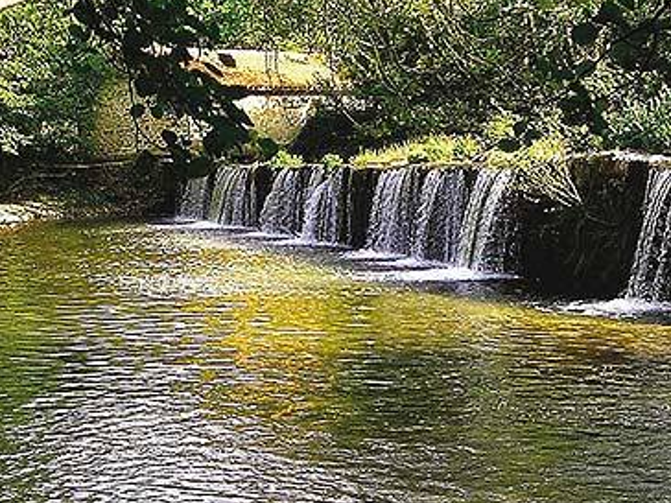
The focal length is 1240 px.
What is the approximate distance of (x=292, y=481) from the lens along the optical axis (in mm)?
6560

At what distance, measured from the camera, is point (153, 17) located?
109 inches

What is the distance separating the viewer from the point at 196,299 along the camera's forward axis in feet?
47.2

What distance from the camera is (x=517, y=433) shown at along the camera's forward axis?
296 inches

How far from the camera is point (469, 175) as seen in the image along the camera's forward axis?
60.3 ft

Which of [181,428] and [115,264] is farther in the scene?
[115,264]

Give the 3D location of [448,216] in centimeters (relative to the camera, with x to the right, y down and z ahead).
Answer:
(174, -54, 1896)

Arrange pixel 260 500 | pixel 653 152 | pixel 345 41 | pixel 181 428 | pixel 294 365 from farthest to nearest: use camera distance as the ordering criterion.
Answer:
pixel 653 152
pixel 294 365
pixel 181 428
pixel 260 500
pixel 345 41

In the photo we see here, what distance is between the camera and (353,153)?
102 ft

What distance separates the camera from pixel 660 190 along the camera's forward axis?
46.7ft

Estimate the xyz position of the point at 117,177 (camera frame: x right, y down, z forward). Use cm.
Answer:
(-600, -203, 3511)

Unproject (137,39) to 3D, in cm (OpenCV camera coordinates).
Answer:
(-43, -46, 278)

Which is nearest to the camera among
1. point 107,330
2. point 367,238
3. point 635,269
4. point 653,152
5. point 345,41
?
point 345,41

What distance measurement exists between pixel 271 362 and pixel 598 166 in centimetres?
669

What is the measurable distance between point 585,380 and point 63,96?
85.5ft

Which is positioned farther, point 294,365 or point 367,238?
point 367,238

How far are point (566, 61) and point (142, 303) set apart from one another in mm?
11317

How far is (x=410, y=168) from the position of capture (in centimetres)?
2071

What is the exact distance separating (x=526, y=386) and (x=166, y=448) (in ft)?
9.57

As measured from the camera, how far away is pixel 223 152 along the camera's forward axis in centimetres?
266

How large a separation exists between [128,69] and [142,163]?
22 cm

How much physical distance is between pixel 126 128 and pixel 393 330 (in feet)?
82.8

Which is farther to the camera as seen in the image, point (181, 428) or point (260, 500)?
point (181, 428)
